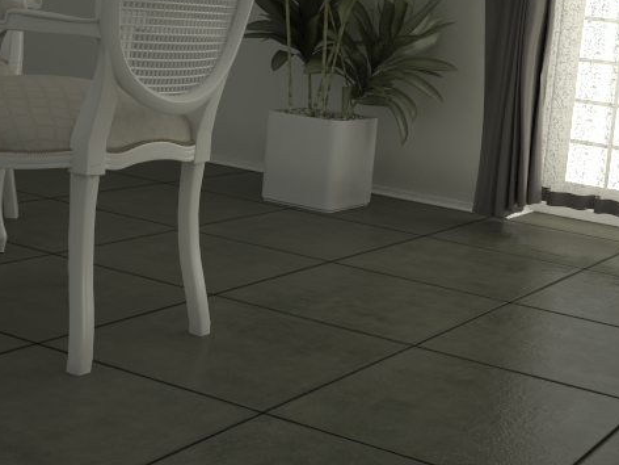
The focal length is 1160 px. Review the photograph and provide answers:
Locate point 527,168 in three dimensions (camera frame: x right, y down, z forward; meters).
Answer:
(0.81, -0.23, 4.23)

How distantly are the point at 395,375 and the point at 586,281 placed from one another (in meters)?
1.25

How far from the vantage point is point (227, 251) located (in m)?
3.67

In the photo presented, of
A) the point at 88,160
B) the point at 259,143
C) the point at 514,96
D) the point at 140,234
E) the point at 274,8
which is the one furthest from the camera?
the point at 259,143

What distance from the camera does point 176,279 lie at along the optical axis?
3289 millimetres

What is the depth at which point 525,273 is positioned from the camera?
12.1 ft

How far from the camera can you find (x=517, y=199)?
167 inches

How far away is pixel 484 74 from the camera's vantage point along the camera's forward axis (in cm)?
446

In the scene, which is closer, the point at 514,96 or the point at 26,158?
the point at 26,158

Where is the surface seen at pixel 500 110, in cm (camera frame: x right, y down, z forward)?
(72, -46, 429)

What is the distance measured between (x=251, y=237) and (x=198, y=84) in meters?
1.36

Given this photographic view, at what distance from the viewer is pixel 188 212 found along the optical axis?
2.72 m

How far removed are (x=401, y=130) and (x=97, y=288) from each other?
1.76 meters

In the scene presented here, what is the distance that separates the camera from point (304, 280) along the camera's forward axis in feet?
11.1

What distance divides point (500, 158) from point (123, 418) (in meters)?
2.34

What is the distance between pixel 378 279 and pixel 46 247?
988 mm

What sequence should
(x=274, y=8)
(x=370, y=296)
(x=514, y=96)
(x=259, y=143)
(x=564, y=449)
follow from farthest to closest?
(x=259, y=143), (x=274, y=8), (x=514, y=96), (x=370, y=296), (x=564, y=449)

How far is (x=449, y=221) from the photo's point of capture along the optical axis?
4.46 m

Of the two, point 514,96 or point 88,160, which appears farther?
point 514,96

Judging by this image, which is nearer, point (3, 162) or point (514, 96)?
point (3, 162)

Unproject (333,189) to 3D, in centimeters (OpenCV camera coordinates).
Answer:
(9, -16, 441)

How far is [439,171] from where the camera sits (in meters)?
4.79

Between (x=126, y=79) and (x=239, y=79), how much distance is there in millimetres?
2951
